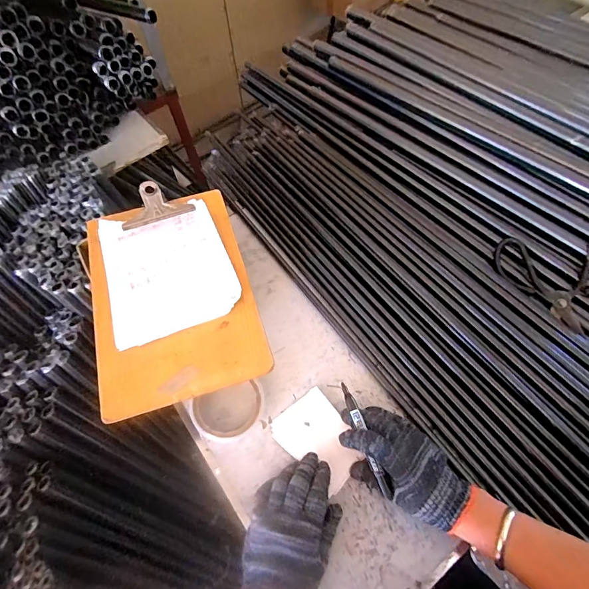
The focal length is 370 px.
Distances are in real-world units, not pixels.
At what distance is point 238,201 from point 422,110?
38.9 cm

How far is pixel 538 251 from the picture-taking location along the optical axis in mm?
579

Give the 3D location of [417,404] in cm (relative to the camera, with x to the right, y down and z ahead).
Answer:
(16.4, 14.7, 49.8)

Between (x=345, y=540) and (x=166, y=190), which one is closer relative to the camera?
(x=345, y=540)

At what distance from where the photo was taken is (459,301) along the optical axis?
52.8cm

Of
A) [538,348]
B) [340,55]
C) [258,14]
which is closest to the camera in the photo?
[538,348]

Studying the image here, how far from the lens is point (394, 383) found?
1.686 ft

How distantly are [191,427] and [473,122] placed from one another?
2.254 feet

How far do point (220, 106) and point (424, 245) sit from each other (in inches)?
67.86

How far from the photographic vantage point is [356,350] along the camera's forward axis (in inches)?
21.30

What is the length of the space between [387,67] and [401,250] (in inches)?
16.34

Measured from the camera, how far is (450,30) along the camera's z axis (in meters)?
0.810

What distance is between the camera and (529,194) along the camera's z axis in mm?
608

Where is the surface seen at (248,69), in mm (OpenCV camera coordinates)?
(-100, -487, 807)

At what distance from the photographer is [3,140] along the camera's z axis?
665 millimetres

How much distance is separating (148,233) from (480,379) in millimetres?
484

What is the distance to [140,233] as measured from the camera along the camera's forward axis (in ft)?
1.663

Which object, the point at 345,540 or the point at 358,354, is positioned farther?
the point at 358,354

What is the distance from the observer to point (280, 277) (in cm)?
60.4

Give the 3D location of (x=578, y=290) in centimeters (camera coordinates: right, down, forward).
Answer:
(41.8, -0.5, 54.8)

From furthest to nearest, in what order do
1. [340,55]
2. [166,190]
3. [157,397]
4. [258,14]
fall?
[258,14]
[166,190]
[340,55]
[157,397]

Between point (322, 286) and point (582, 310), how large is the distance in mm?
378

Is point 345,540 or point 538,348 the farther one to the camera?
point 538,348
